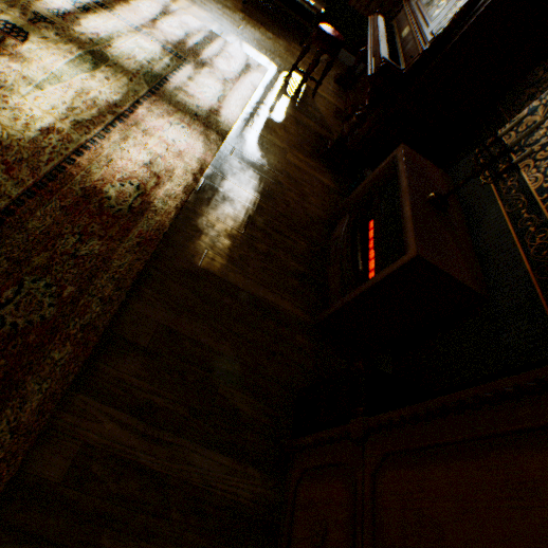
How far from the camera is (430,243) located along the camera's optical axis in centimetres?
188

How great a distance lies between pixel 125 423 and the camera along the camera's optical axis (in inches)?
59.3

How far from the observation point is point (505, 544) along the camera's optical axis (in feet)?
2.82

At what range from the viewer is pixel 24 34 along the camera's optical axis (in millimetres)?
2323

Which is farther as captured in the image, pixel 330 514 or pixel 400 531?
pixel 330 514

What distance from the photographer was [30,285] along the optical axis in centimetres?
154

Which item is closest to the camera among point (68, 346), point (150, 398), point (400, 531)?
point (400, 531)

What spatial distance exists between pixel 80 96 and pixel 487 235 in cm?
290

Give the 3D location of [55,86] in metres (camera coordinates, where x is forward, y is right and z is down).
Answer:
(2.23, -1.56, -1.34)

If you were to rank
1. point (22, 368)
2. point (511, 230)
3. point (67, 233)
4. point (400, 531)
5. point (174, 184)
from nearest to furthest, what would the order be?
point (400, 531) < point (22, 368) < point (67, 233) < point (511, 230) < point (174, 184)

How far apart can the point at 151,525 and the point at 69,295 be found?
1052 mm

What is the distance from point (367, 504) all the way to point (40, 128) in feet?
8.44

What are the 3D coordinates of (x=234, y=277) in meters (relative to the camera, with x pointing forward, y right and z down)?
(2.24, -0.27, 0.02)

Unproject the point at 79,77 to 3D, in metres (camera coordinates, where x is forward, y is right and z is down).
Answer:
(2.40, -1.48, -1.50)

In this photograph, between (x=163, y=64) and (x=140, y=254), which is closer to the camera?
(x=140, y=254)

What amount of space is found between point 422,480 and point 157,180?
7.03 feet

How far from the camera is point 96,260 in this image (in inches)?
69.0

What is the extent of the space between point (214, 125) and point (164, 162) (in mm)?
803

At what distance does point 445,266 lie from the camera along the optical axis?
6.03 ft

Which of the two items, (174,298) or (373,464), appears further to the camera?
(174,298)

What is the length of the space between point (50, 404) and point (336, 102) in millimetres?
4968

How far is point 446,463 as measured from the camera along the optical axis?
106 cm

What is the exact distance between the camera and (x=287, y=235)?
8.98 feet
